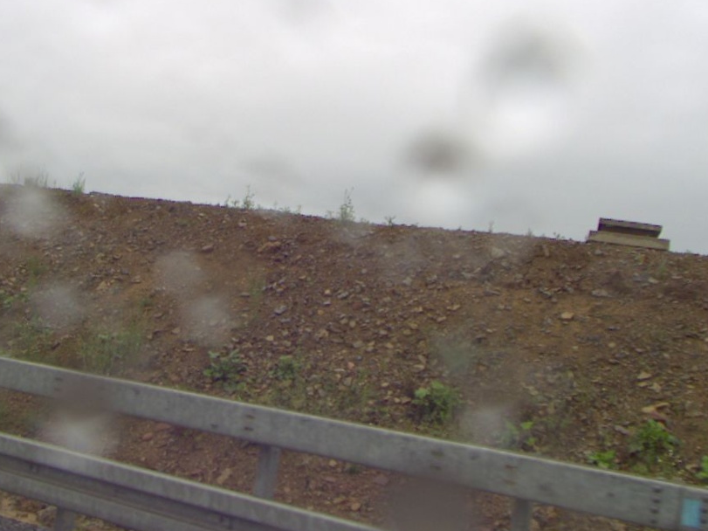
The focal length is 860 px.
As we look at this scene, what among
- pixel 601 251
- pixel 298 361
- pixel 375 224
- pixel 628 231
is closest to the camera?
pixel 298 361

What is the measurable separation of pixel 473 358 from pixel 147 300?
549 centimetres

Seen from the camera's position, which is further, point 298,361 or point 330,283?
point 330,283

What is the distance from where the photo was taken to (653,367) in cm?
1069

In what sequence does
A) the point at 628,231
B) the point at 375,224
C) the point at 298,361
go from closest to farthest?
the point at 298,361 → the point at 628,231 → the point at 375,224

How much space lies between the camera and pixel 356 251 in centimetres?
1449

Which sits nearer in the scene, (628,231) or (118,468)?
(118,468)

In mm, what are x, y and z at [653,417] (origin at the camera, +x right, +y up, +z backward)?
(3257, -1624, -9817)

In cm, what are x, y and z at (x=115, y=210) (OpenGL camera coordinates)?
(-486, 110, -1725)

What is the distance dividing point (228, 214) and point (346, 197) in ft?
8.60

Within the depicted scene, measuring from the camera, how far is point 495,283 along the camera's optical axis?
42.4 feet

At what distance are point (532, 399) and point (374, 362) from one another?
224cm

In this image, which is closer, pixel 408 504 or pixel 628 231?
pixel 408 504

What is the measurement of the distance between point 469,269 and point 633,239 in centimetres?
288

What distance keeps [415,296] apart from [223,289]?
10.5 feet

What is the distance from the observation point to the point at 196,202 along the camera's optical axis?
17.4m

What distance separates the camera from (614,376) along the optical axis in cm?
1061

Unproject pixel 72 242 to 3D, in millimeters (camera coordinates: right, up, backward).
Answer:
(-5427, 448, -16159)

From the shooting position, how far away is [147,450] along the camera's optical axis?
10.4 meters

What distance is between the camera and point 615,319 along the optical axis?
465 inches

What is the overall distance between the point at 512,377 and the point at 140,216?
8.96 m

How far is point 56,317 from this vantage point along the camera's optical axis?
13952 mm

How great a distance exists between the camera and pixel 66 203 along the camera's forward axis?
713 inches
